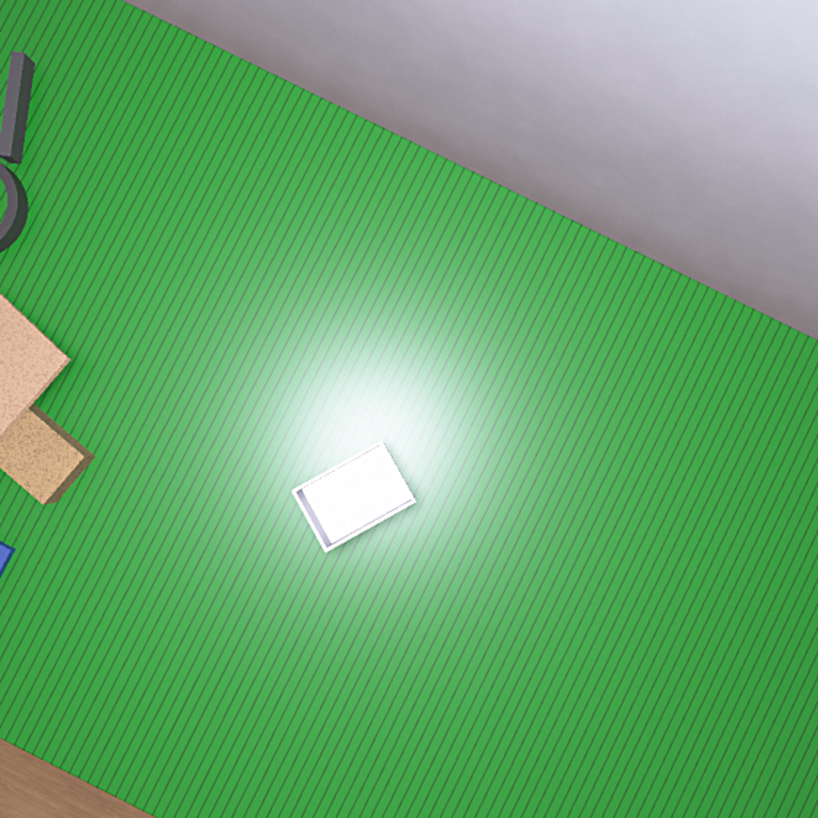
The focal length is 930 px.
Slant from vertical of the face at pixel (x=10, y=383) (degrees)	74
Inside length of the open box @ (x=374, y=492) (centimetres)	8.5
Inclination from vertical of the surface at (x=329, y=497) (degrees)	90
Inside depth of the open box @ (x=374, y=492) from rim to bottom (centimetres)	5.9
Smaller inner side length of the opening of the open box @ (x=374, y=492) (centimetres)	5.6
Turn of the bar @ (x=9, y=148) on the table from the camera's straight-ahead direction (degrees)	4
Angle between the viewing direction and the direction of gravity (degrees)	3
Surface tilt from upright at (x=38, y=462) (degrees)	90
